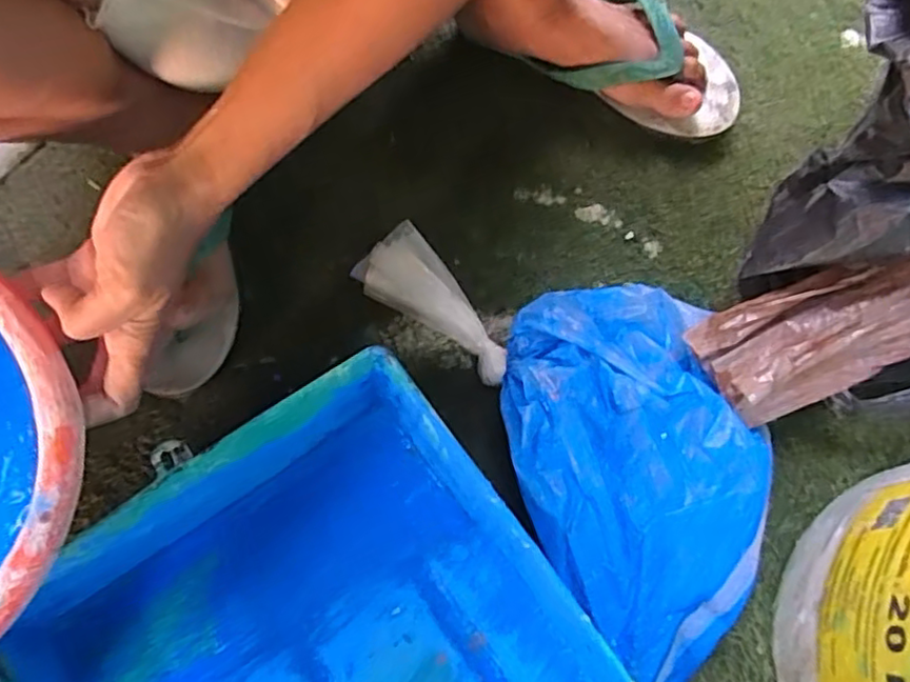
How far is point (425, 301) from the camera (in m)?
0.47
